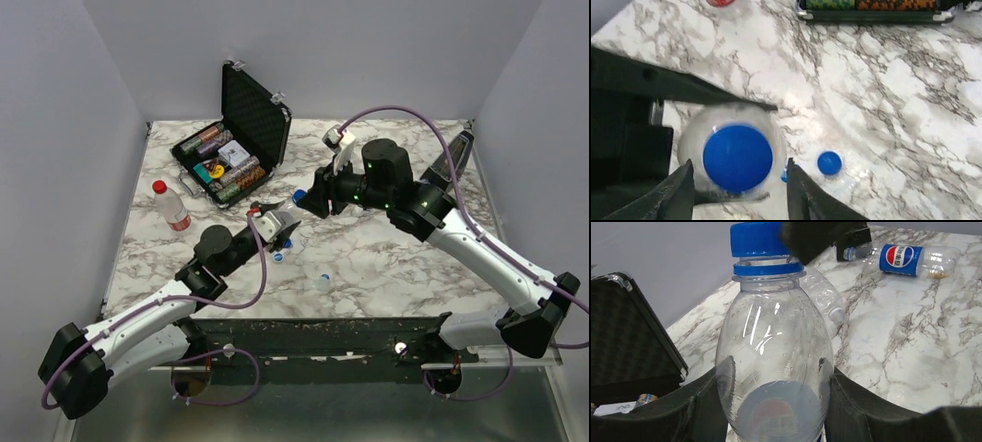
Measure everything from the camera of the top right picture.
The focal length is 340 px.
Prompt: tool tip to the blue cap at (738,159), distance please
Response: roughly 1.2 centimetres

